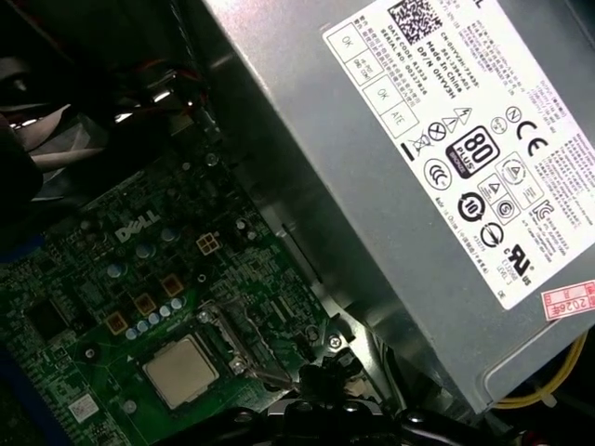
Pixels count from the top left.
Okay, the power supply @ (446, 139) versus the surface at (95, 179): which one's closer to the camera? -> The power supply @ (446, 139).
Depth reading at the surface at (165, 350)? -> 20.7 cm.
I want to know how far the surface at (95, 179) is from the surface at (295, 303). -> 12.7 cm.
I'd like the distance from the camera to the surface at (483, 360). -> 8.5 cm.
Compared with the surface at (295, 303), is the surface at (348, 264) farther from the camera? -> Nope.
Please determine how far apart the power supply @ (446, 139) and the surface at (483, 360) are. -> 5.2 cm.
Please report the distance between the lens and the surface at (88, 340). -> 20.9 cm.
